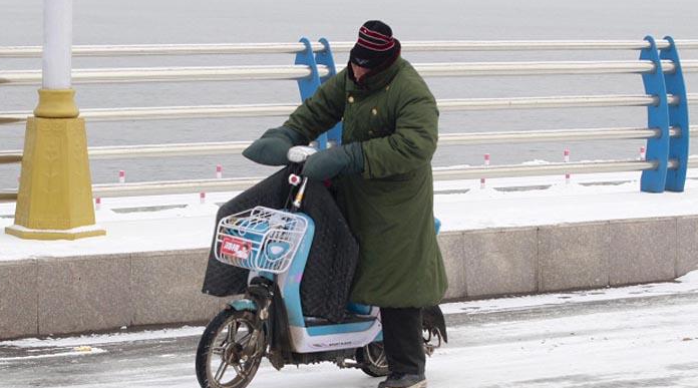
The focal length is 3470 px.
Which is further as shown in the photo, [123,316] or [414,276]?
[123,316]

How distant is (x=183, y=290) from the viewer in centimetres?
1879

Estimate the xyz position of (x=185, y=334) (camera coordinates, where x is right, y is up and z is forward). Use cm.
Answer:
(-86, -74, 1826)

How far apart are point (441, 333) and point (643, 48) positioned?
8646mm

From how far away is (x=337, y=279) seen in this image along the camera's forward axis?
14.7m

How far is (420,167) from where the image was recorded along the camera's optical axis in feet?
48.5

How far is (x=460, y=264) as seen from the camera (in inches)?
808

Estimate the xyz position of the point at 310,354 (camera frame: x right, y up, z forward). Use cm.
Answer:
(-17, -69, 1493)

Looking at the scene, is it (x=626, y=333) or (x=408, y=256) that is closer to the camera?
(x=408, y=256)

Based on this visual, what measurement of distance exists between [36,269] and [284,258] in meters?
3.67

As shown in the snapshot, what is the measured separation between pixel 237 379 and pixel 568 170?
9.38 meters

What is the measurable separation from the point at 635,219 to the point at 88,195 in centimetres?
379

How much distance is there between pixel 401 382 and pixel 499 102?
8828 mm

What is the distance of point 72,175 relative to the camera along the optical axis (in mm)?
19536

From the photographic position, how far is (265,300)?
14.6 m

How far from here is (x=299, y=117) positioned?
15562mm

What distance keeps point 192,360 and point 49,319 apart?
136 cm

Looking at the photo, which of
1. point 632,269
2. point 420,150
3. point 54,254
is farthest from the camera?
point 632,269

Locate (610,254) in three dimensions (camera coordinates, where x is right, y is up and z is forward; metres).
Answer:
(1.62, -0.37, 21.56)

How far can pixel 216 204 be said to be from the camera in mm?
23291

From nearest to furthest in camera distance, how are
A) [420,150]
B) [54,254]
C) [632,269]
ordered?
[420,150] → [54,254] → [632,269]

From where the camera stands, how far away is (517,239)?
20883 millimetres

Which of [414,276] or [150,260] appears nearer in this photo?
[414,276]
